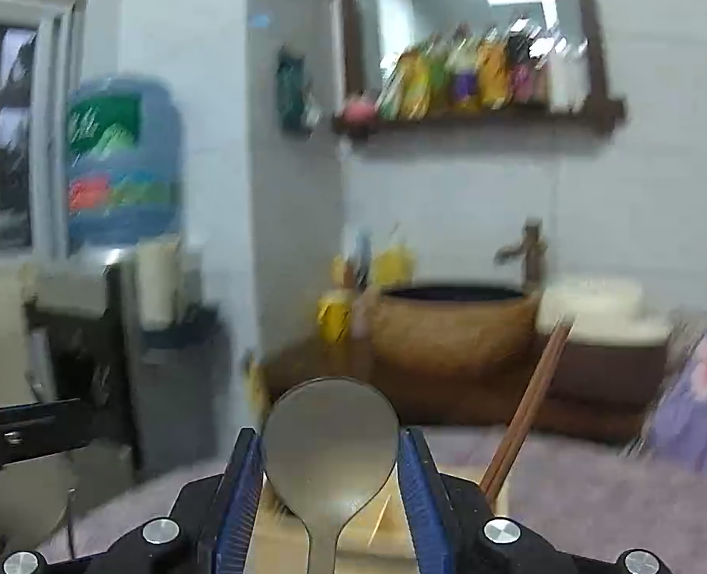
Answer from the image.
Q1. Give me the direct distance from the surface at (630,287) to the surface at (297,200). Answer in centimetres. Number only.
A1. 78.3

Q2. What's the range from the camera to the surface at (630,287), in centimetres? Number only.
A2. 72.4

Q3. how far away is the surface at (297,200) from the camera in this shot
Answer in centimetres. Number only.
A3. 116.9

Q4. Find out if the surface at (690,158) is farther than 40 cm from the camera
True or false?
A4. true

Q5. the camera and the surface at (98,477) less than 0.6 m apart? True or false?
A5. false

